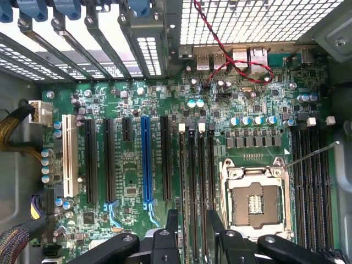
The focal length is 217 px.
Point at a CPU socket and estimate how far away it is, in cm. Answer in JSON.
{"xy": [256, 201], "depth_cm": 23.4}
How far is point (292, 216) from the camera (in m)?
0.23
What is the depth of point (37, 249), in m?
0.22
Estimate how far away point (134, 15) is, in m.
0.13
